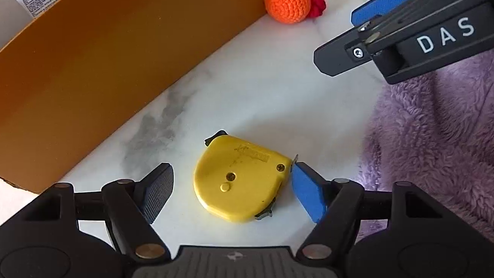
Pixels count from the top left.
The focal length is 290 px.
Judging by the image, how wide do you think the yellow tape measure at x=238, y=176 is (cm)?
about 4.8 centimeters

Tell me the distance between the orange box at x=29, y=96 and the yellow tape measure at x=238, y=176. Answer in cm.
about 14.3 centimeters

